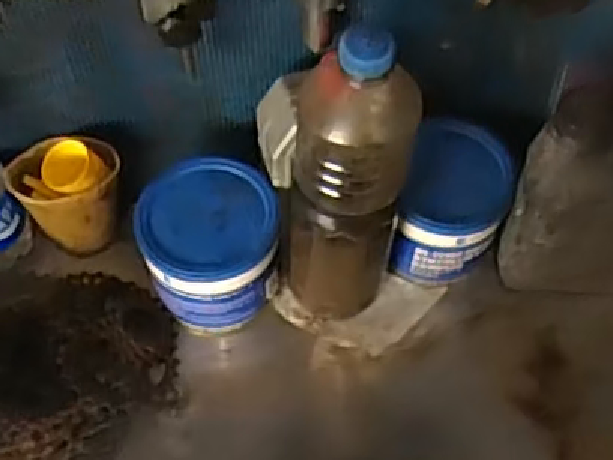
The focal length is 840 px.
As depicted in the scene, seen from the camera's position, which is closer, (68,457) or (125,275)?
(68,457)

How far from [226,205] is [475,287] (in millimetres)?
217

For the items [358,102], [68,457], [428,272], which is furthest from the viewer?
[428,272]

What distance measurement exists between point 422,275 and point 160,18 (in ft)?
0.958

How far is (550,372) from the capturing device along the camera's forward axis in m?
0.643

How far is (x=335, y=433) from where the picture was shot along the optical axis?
2.043 ft

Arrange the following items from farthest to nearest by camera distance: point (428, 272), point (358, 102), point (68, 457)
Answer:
1. point (428, 272)
2. point (68, 457)
3. point (358, 102)

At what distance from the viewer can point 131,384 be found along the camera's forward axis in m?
0.618

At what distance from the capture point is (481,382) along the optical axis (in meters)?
0.630

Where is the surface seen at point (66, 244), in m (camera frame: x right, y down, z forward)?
(-0.196, 0.012, 0.689)

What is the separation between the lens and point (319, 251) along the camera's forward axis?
22.54 inches

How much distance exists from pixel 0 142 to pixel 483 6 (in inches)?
14.40

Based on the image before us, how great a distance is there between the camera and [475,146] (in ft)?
2.119

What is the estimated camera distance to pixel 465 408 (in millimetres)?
617

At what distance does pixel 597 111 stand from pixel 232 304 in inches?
11.29

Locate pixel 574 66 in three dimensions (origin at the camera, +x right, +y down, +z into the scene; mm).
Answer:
(206, -126, 644)

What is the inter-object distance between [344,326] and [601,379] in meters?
0.202

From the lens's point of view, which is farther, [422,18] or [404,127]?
[422,18]

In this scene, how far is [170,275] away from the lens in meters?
0.596

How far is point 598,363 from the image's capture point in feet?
2.144

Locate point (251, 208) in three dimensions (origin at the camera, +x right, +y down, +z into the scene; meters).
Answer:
(-0.040, -0.016, 0.617)

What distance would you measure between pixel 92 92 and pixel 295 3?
179mm

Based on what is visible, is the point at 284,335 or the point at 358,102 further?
the point at 284,335
